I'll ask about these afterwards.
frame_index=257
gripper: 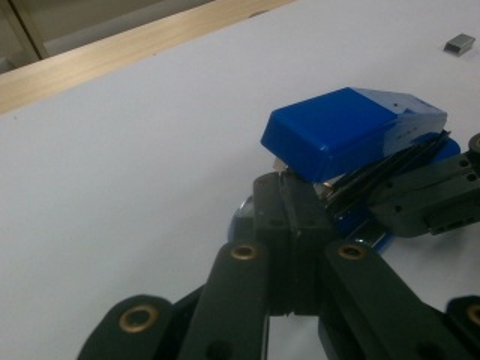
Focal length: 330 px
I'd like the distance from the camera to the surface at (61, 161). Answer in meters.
I'd say 0.192m.

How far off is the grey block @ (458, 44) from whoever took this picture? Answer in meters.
Maybe 0.257m.

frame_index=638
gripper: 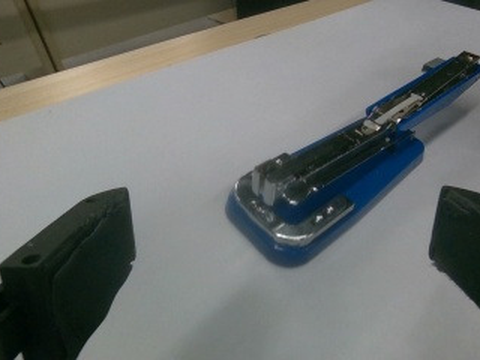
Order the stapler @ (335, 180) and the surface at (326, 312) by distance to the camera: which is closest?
The surface at (326, 312) is nearer the lens.

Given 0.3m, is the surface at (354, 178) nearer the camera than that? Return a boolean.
True

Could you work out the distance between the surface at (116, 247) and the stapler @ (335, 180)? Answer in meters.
Looks like 0.123m.

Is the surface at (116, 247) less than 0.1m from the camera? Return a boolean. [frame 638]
True

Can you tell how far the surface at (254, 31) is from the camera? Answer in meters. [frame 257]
0.292m, roughly.

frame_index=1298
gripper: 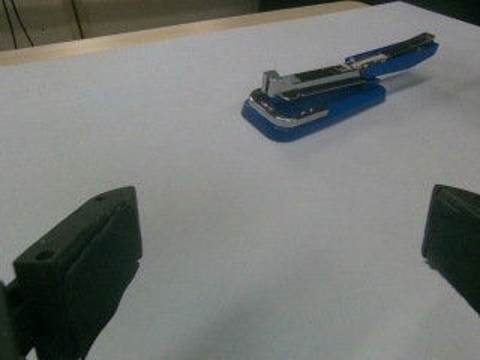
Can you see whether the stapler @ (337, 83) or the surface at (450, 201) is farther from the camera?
The stapler @ (337, 83), I'd say.

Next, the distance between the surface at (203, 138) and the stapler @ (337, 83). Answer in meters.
approx 0.122m

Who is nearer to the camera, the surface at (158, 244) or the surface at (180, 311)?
Looks like the surface at (180, 311).

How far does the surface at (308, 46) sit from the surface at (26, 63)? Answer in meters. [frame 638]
Around 1.227m.

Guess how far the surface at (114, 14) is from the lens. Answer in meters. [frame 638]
The surface at (114, 14) sits about 1.299m away.

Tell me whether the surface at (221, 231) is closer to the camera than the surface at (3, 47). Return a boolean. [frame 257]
True

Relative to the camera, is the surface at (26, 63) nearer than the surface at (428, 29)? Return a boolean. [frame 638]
False

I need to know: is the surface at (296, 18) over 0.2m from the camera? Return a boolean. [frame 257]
True

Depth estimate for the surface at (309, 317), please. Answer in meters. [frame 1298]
About 0.150m.

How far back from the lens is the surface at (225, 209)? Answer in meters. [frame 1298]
Somewhere near 0.195m.

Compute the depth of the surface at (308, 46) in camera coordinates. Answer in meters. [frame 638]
Approximately 0.342m.

